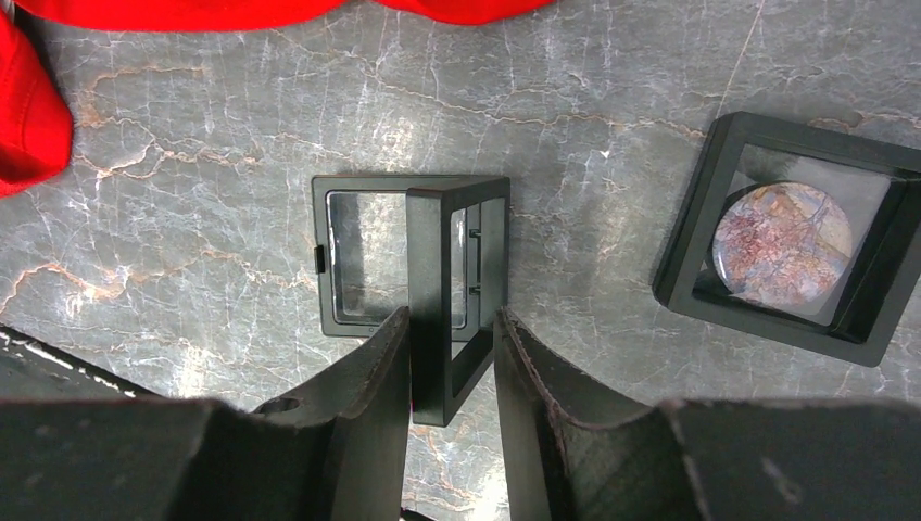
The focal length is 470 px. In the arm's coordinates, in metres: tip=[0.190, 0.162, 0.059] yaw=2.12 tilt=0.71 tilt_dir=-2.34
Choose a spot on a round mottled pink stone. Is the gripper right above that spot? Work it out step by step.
Round mottled pink stone: at (781, 241)
Where the gripper would land: (453, 314)
Error right in the picture ≈ 0.107 m
Error up in the picture ≈ 0.021 m
Picture right, in the arm's axes = (cos(yaw), sin(yaw)) = (cos(2.12), sin(2.12)) = (-0.522, 0.853)
Picture up, in the arm's axes = (-sin(yaw), cos(yaw)) = (-0.853, -0.522)
Move = error right · picture right + error up · picture up = 0.107 · (-0.522, 0.853) + 0.021 · (-0.853, -0.522) = (-0.074, 0.080) m
Goal = tip + move = (0.190, 0.162) + (-0.074, 0.080) = (0.116, 0.242) m
Distance to move = √((-0.074)² + 0.080²) = 0.109 m
Lined up (within 0.02 m)? 0.109 ≥ 0.02, so no
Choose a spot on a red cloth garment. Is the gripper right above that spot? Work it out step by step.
Red cloth garment: at (36, 124)
Where the gripper would land: (453, 314)
Error right in the picture ≈ -0.208 m
Error up in the picture ≈ 0.066 m
Picture right, in the arm's axes = (cos(yaw), sin(yaw)) = (cos(2.12), sin(2.12)) = (-0.522, 0.853)
Picture up, in the arm's axes = (-sin(yaw), cos(yaw)) = (-0.853, -0.522)
Move = error right · picture right + error up · picture up = -0.208 · (-0.522, 0.853) + 0.066 · (-0.853, -0.522) = (0.052, -0.212) m
Goal = tip + move = (0.190, 0.162) + (0.052, -0.212) = (0.242, -0.050) m
Distance to move = √(0.052² + (-0.212)²) = 0.218 m
Lined up (within 0.02 m)? 0.218 ≥ 0.02, so no
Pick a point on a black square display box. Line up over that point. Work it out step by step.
Black square display box: at (871, 168)
Where the gripper would land: (453, 314)
Error right in the picture ≈ 0.132 m
Error up in the picture ≈ 0.045 m
Picture right, in the arm's axes = (cos(yaw), sin(yaw)) = (cos(2.12), sin(2.12)) = (-0.522, 0.853)
Picture up, in the arm's axes = (-sin(yaw), cos(yaw)) = (-0.853, -0.522)
Move = error right · picture right + error up · picture up = 0.132 · (-0.522, 0.853) + 0.045 · (-0.853, -0.522) = (-0.107, 0.089) m
Goal = tip + move = (0.190, 0.162) + (-0.107, 0.089) = (0.083, 0.251) m
Distance to move = √((-0.107)² + 0.089²) = 0.139 m
Lined up before the move (within 0.02 m)? 0.139 ≥ 0.02, so no
